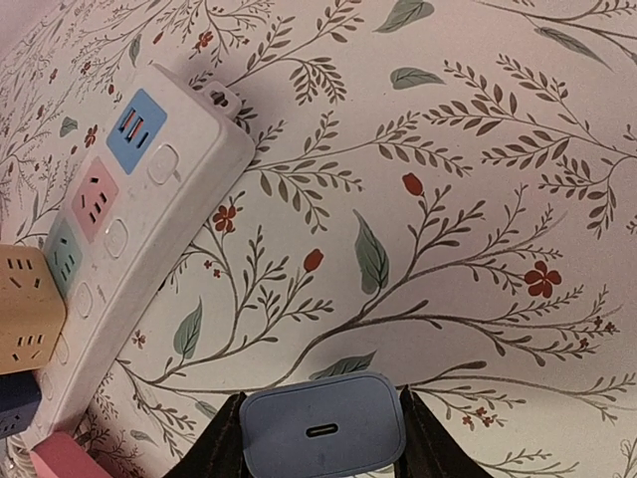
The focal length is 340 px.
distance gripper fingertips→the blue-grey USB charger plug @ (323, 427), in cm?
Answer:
1.8 cm.
